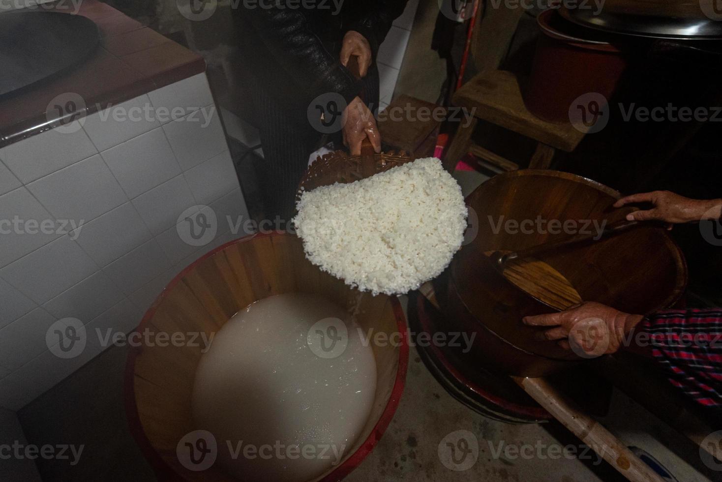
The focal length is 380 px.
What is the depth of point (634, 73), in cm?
95.9
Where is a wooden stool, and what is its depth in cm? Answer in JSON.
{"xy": [509, 116], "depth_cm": 110.5}
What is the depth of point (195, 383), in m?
0.779
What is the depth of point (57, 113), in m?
0.655
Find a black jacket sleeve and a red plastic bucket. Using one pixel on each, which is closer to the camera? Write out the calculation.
Black jacket sleeve: pixel (302, 52), depth: about 78.6 cm
Red plastic bucket: pixel (570, 66), depth: about 96.1 cm
Depths: 78.6 < 96.1
Answer: black jacket sleeve
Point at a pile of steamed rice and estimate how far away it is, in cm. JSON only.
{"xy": [385, 226], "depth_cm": 69.8}
